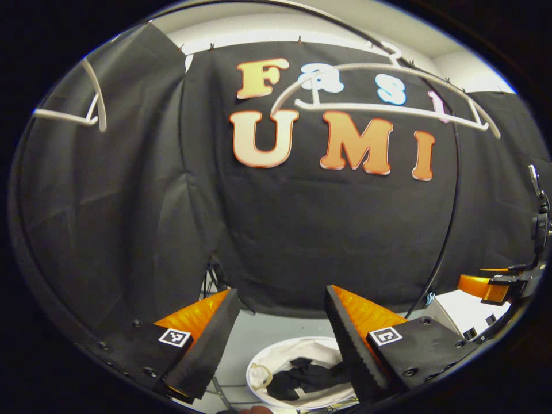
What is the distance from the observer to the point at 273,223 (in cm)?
88.3

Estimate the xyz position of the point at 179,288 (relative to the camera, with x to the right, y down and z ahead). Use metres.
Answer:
(-0.502, 0.477, 0.763)

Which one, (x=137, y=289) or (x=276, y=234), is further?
(x=276, y=234)

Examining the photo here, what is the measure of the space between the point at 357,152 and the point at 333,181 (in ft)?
0.621

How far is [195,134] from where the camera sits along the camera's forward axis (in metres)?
0.830

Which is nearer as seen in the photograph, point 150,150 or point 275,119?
point 150,150

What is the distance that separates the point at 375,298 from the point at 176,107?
67.15 inches

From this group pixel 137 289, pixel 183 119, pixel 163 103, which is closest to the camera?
pixel 137 289

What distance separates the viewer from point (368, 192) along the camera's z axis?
2.542ft

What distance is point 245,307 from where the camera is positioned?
1137 millimetres

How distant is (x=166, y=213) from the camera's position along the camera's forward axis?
0.733 m

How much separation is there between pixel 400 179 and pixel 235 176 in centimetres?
80.0

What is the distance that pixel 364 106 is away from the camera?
692 mm

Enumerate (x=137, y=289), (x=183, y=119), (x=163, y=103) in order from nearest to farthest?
(x=137, y=289) < (x=163, y=103) < (x=183, y=119)

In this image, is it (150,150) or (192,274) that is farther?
(192,274)

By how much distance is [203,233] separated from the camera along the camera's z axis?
919 mm

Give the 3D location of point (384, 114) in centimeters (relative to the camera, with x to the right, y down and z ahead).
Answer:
(53.0, -51.9, 67.9)

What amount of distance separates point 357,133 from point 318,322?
1.342 metres

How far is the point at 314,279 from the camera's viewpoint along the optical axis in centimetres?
99.1

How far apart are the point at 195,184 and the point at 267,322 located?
110.5 centimetres

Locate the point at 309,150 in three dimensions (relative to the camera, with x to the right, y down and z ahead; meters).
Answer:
(0.147, -0.281, 0.765)

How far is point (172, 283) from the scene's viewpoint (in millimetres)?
727

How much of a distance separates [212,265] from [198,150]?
72.5cm
